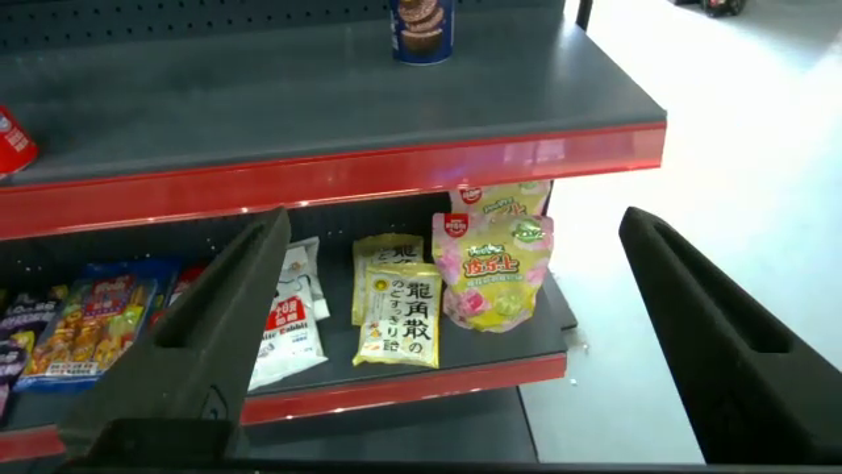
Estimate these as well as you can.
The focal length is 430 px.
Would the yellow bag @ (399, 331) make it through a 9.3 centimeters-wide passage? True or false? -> false
